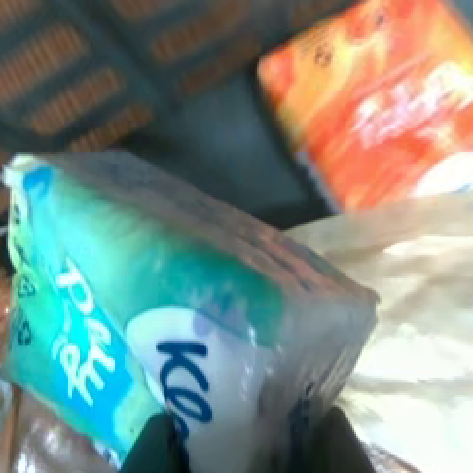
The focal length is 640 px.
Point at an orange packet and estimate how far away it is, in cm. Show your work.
Pixel: (396, 104)
Endpoints: (338, 15), (445, 191)
Apparent size = √((445 - 338)² + (191 - 15)²) = 206 px
Physical size ≈ 5.2 cm
Depth = focal length · physical size / apparent size = 640 · 5.2 / 206 = 16.2 cm
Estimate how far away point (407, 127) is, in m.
0.158
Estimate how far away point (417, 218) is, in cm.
15.4
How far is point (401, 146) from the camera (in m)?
0.158
